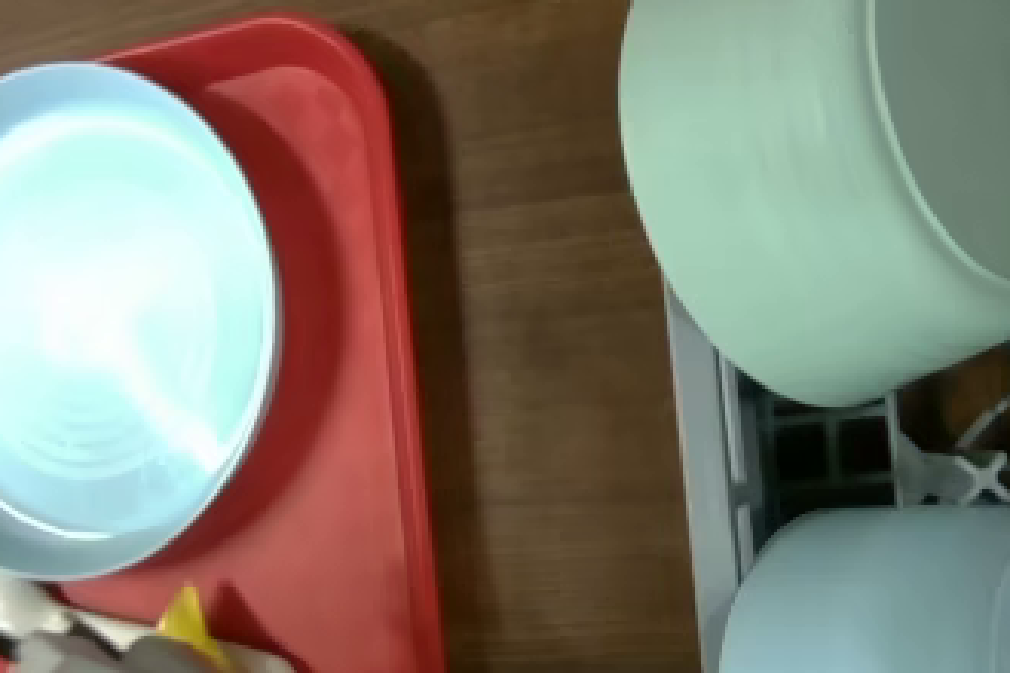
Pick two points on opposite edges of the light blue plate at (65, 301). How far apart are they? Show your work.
True span: about 18.4 cm
Edges: (65, 65), (65, 576)
Span in the image = 576 - 65 = 511 px
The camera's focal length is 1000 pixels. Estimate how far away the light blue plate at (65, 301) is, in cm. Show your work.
Distance from the camera = focal length * true span / span in the image = 1000 * 18.4 / 511 = 36.0 cm
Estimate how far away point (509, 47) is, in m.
0.33
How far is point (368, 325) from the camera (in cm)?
34.0
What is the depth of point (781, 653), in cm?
19.2
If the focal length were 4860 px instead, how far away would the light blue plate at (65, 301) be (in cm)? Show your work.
Distance from the camera = focal length * true span / span in the image = 4860 * 18.4 / 511 = 175.0 cm
